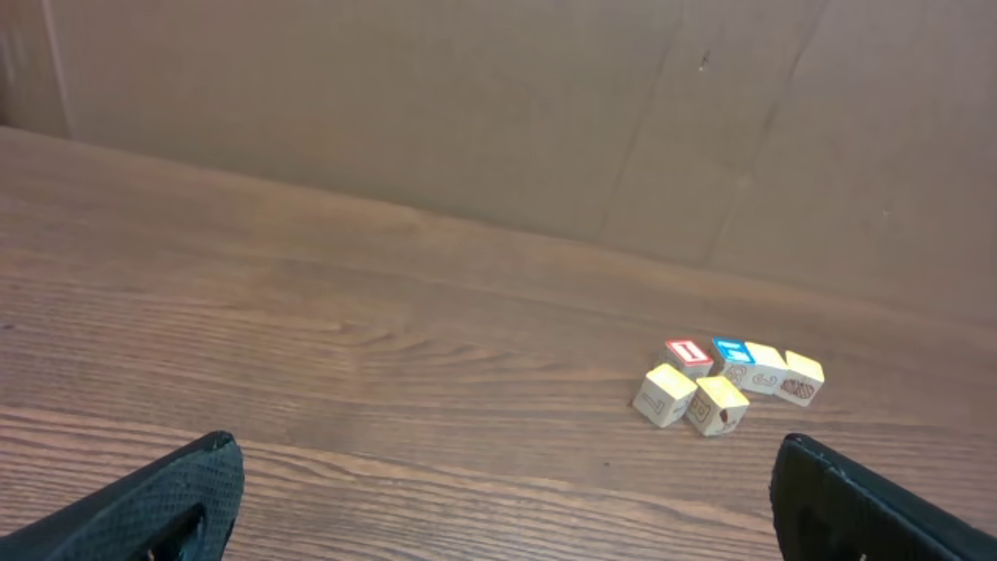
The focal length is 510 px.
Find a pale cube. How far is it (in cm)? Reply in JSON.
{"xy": [683, 356], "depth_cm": 39.8}
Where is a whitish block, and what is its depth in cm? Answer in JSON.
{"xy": [665, 391], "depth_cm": 35.9}
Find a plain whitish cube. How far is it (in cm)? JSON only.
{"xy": [801, 384], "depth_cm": 42.1}
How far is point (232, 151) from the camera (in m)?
0.592
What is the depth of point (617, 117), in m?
0.563
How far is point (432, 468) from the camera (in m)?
0.296
